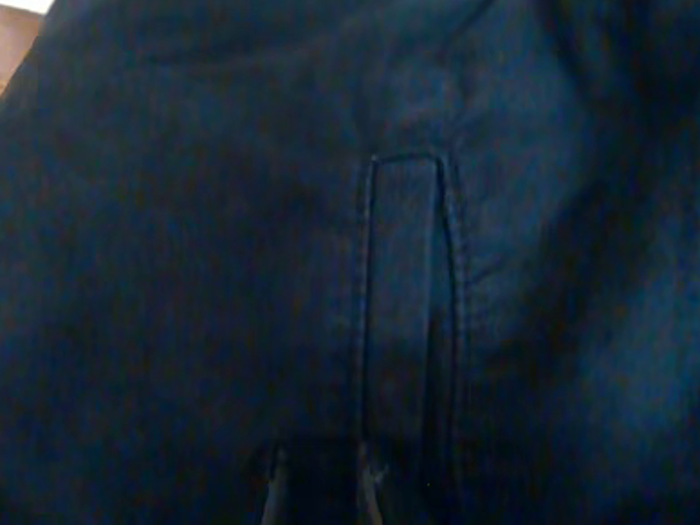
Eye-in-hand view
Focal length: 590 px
Depth of pixel x=340, y=338 from the viewer (inches)?
4.5 inches

Kindly provide the distance between pixel x=26, y=453 and pixel x=262, y=105. I need it in inches.
3.6 inches

What depth does the camera see pixel x=26, y=453 at (inches)?
4.0 inches

What distance separates pixel x=329, y=161 from the camera (inches)?
5.3 inches

How far from pixel x=340, y=338 is pixel x=329, y=161 (inches)?
1.7 inches

